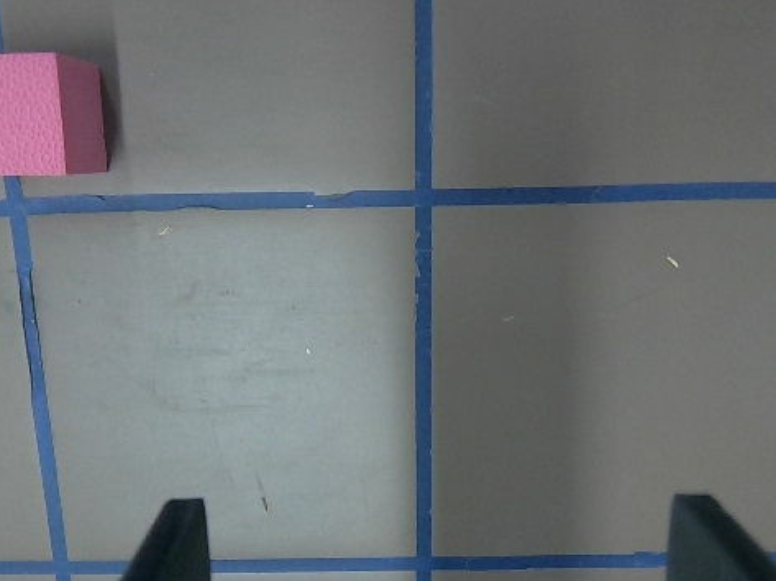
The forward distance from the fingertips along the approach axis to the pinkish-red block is 24.1 cm.
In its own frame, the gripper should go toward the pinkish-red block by 19.6 cm to the left and 9.5 cm up.
